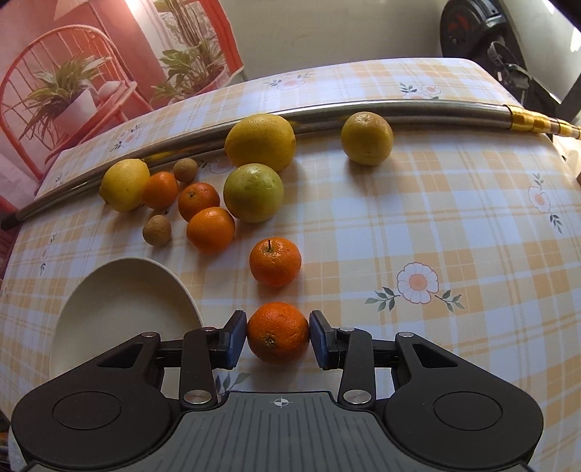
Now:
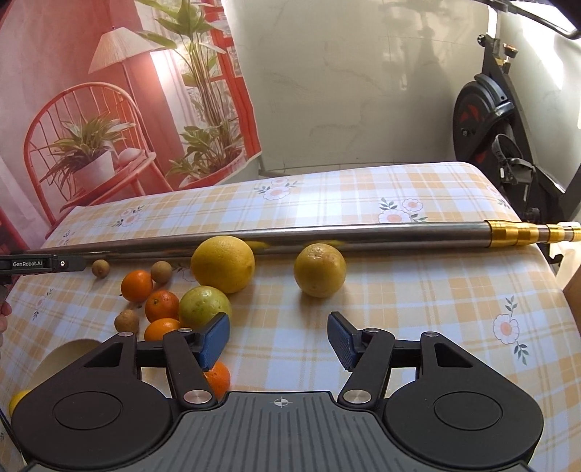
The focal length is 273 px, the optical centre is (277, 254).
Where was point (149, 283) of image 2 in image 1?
[174, 183]
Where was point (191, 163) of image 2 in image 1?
[174, 86]
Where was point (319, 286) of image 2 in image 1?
[373, 151]
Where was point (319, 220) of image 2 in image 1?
[344, 101]
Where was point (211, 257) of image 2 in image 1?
[253, 133]
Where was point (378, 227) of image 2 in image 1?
[410, 101]
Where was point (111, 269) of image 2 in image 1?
hidden
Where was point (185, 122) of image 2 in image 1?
[162, 46]
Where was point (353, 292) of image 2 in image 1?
[400, 161]
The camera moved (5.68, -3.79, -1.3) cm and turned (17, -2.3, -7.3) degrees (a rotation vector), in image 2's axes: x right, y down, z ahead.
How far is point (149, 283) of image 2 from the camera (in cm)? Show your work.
In image 1: (174, 183)
Lens distortion: too large to triangulate
Depth: about 28.1 cm
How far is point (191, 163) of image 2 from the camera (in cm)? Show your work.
In image 1: (174, 86)
Lens distortion: too large to triangulate
Depth: about 96.5 cm
